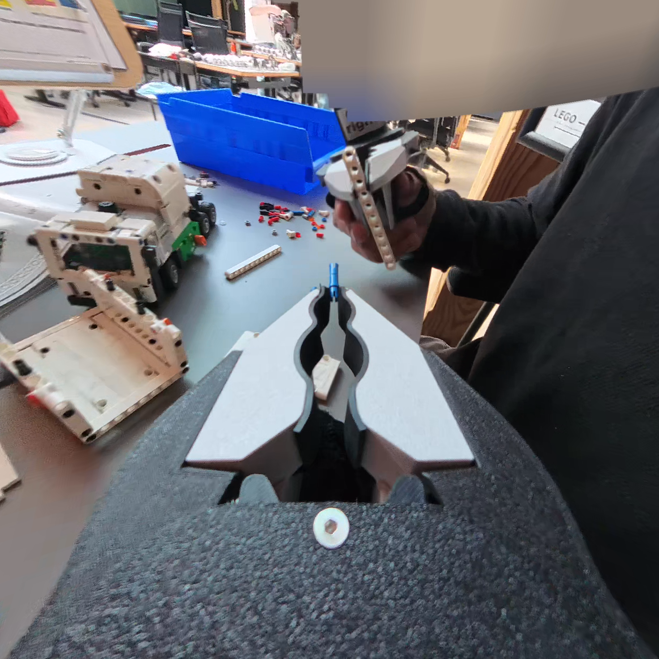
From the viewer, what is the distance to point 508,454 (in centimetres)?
6.5

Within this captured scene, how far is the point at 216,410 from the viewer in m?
0.08

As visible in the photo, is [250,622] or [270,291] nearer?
[250,622]

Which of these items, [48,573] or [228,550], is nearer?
[228,550]

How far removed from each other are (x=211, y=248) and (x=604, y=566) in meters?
0.42

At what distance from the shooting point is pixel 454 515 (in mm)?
52

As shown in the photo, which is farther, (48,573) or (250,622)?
(48,573)

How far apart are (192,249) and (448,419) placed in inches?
13.08

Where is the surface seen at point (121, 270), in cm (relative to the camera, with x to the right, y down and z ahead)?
(-17.1, -4.9, 24.3)

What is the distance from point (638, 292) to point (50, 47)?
0.69 m

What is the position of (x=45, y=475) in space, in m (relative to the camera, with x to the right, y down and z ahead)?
(-0.162, 0.082, 0.171)

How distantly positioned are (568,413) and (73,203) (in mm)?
548

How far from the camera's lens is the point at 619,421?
6.59 inches

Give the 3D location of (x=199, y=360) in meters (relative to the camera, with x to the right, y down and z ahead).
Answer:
(-0.105, 0.024, 0.240)

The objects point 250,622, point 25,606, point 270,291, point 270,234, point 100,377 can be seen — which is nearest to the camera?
point 250,622

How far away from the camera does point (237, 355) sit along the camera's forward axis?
0.313 feet

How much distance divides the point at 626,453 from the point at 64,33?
0.74 m

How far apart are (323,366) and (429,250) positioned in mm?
221

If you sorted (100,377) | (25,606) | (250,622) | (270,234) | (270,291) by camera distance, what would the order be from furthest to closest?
(270,234) > (270,291) > (100,377) > (25,606) > (250,622)

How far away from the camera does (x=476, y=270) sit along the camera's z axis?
383 millimetres

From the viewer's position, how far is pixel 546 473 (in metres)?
0.06

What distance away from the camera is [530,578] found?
44mm

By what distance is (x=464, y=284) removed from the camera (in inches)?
16.81
